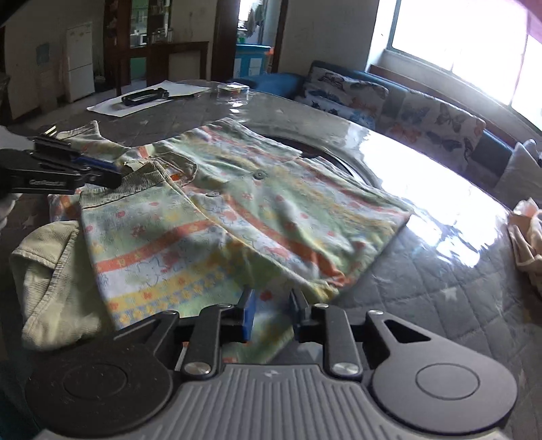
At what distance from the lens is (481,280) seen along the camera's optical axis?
219 mm

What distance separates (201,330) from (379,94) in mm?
1861

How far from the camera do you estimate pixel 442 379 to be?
0.044 meters

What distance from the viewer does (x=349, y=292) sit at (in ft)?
0.631

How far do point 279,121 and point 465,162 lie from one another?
149.1cm

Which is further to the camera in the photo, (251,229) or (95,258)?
(251,229)

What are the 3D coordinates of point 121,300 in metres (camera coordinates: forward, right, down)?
(0.146, -0.102, 0.045)

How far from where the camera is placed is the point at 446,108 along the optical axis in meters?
1.205

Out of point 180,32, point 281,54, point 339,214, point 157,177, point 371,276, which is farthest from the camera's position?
point 180,32

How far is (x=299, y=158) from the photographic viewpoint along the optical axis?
345 mm

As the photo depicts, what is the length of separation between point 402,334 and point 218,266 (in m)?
0.137

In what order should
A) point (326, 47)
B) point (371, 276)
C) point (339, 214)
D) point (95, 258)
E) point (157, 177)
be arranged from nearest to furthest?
point (95, 258) < point (371, 276) < point (157, 177) < point (339, 214) < point (326, 47)

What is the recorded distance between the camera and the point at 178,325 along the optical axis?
3.29 inches

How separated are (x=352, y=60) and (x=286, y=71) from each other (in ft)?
1.968

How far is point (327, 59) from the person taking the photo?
1.648 meters

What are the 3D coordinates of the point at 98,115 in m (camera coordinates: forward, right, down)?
(0.437, -0.404, -0.280)

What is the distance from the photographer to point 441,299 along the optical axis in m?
0.195

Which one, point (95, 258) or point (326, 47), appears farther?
point (326, 47)

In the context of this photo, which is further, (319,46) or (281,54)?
(281,54)

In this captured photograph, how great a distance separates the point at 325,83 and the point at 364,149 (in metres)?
1.490

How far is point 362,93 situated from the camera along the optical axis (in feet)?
4.831

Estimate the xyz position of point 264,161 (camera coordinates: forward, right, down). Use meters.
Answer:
(0.329, -0.010, -0.098)

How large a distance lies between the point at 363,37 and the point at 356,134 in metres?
1.695
